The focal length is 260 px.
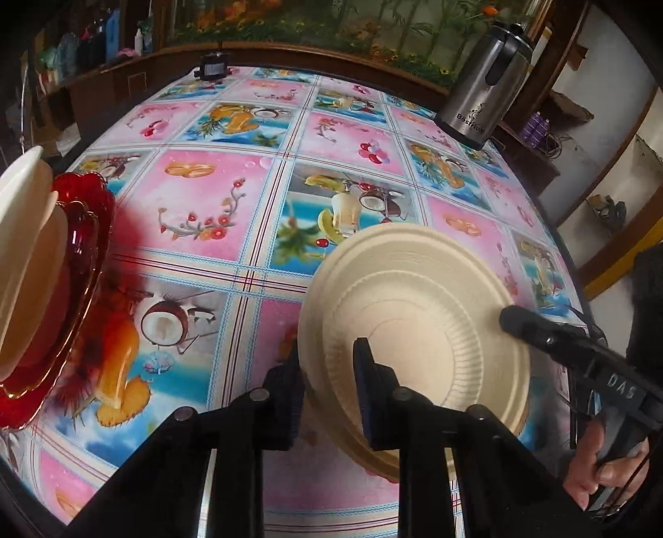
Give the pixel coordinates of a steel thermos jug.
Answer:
(485, 83)

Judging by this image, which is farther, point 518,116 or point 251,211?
point 518,116

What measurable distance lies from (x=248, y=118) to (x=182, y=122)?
0.090m

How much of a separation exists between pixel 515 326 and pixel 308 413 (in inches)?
5.37

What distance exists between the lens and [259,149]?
237mm

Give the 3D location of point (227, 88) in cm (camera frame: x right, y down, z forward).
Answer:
(-18.1, -33.3, 32.6)

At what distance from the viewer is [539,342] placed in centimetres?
11.2

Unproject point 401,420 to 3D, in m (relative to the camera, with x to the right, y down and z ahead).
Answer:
(0.023, 0.045, 0.070)

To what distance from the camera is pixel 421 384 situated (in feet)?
0.482

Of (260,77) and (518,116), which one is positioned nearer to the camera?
(260,77)

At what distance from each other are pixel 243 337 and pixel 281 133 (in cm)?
24.3

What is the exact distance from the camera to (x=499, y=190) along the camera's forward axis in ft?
1.145

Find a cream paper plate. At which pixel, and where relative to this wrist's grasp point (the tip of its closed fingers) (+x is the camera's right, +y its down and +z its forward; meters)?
[419,323], offset (0.061, -0.004, 0.035)

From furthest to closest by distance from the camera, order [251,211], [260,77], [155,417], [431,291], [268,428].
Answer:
[260,77] → [251,211] → [431,291] → [155,417] → [268,428]

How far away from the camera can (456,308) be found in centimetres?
16.5

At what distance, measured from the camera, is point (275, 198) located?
204 millimetres

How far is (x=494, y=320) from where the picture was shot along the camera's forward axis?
0.149 m

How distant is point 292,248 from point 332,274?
62mm

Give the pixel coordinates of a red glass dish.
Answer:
[79,265]

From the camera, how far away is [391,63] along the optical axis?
2.854 feet
